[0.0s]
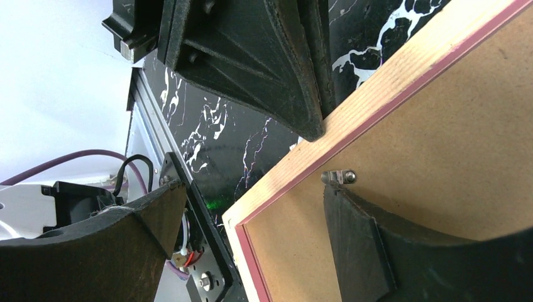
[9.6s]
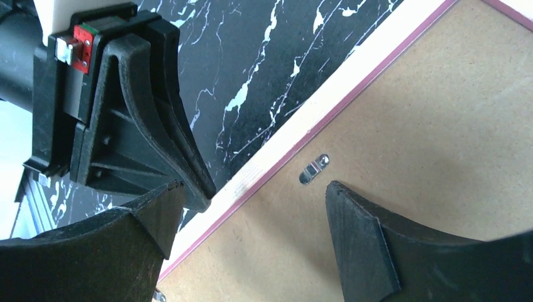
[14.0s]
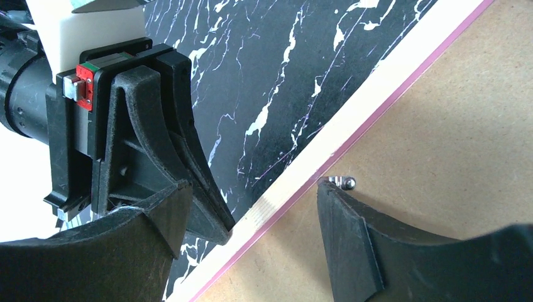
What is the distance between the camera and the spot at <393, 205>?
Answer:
5.0 in
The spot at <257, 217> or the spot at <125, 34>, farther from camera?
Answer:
the spot at <257, 217>
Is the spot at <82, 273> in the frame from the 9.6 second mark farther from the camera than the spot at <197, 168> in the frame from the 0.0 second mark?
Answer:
no
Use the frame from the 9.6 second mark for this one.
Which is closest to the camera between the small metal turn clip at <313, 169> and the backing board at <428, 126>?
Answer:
the backing board
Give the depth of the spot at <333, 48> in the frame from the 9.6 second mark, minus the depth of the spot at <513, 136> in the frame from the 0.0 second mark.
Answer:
3.1 in
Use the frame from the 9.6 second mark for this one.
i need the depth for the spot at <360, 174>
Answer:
5.7 in
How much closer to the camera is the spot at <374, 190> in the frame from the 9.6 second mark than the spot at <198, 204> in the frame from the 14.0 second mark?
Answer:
1.0 in
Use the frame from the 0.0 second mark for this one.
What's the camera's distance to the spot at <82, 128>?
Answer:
20.0 in
